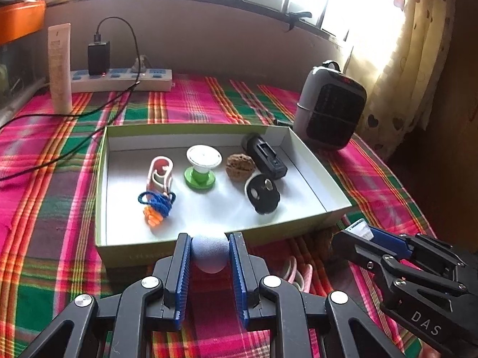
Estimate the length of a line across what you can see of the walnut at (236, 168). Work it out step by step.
Physical span ≈ 3.1 cm
Edge pixels: (229, 177), (248, 156)
Apparent span = sqrt((248 - 229)^2 + (177 - 156)^2) = 28 px
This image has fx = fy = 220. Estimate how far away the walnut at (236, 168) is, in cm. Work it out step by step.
Distance = focal length * physical span / apparent span = 220 * 3.1 / 28 = 24.4 cm
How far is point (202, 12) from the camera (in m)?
0.435
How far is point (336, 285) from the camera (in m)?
0.170
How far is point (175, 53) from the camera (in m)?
0.492
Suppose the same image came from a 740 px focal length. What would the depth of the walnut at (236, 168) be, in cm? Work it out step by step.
Distance = focal length * physical span / apparent span = 740 * 3.1 / 28 = 81.9 cm
